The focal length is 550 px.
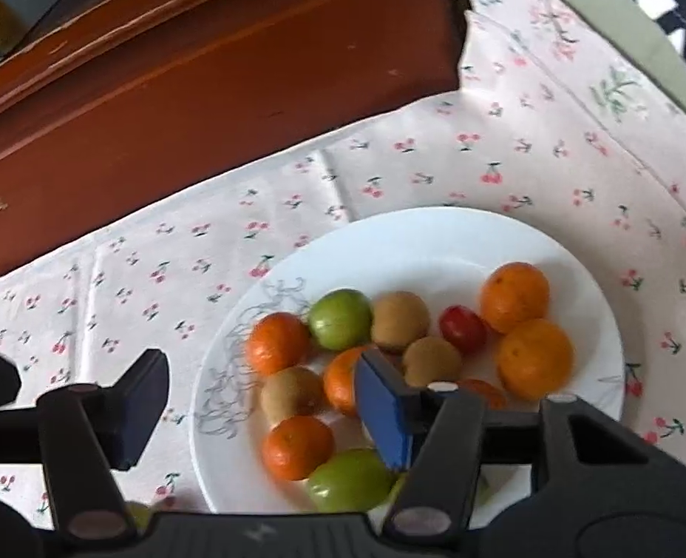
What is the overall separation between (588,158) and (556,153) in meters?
0.032

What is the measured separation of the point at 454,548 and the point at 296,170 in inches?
13.40

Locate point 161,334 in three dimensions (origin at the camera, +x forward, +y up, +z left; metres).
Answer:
(0.324, -0.035, 0.110)

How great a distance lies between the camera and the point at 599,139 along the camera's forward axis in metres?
0.251

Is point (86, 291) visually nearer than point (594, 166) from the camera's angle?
No

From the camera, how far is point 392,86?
374mm

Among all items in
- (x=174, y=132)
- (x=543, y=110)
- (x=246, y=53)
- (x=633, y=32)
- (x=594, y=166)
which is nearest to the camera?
(x=633, y=32)

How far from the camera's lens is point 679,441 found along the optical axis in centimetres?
19.2

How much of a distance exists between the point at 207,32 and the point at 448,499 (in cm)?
32.2

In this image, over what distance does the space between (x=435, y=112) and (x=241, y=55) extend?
13.7 cm

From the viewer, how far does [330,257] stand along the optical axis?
0.308m

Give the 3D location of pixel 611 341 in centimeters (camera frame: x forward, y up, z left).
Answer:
(22.0, -2.9, -11.8)

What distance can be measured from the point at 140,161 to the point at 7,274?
6.72 inches

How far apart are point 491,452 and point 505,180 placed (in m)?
0.257

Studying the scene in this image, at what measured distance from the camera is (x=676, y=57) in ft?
0.551

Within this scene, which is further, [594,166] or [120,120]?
[120,120]

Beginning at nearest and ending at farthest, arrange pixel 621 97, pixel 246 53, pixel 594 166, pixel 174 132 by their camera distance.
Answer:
pixel 621 97
pixel 594 166
pixel 246 53
pixel 174 132

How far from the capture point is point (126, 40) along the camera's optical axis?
0.986ft

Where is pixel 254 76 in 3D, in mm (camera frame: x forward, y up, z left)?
(345, 134, 57)

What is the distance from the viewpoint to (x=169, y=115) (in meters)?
0.350

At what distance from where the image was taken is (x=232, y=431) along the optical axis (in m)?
0.255

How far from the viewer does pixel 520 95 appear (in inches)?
12.61

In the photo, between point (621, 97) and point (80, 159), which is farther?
point (80, 159)
